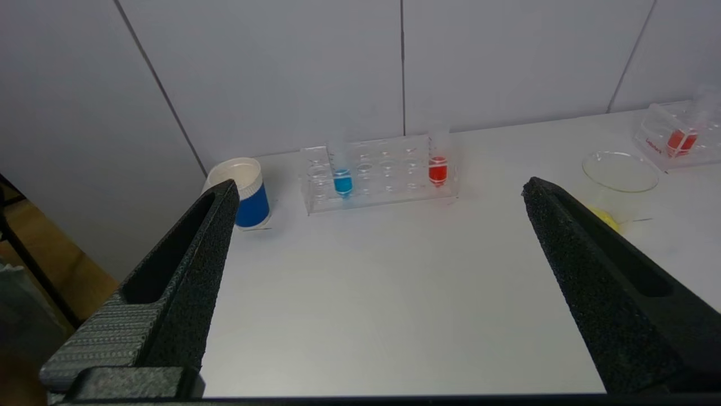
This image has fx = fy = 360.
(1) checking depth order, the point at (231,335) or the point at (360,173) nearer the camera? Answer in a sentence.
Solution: Comparing the point at (231,335) with the point at (360,173), the nearer to the camera is the point at (231,335).
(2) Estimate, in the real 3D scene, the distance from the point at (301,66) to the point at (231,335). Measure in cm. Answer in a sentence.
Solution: In the real scene, the point at (301,66) and the point at (231,335) are separated by 41.9 cm, point to point.
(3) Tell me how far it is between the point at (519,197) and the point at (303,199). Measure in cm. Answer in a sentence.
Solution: From the point at (519,197) to the point at (303,199) it is 34.0 cm.
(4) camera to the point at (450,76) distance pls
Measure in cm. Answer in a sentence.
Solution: Along the camera's viewing axis, the point at (450,76) is 62.3 cm out.
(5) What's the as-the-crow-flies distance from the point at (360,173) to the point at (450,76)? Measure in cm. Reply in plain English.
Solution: Straight-line distance, the point at (360,173) to the point at (450,76): 23.1 cm.
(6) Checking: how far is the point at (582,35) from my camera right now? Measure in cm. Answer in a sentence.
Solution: From the viewpoint of this photo, the point at (582,35) is 58.1 cm away.
